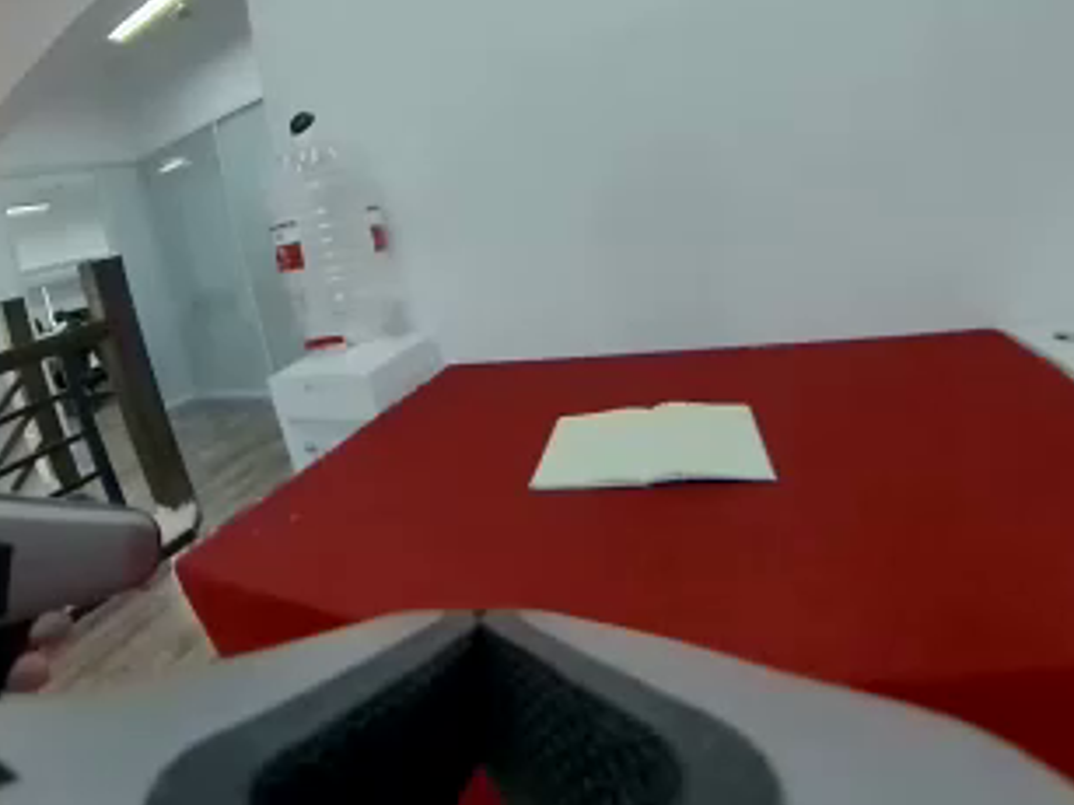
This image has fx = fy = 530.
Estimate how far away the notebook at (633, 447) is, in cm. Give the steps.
Real size ≈ 29.4 cm
Edges: (545, 452), (762, 440)
Size in pixels = sqrt((762 - 545)^2 + (452 - 440)^2) = 217 px
Distance from the camera = focal length * real size / size in pixels = 530 * 29.4 / 217 = 71.8 cm
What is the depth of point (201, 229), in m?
4.449
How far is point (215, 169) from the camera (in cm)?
420.0
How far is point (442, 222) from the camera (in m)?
1.212
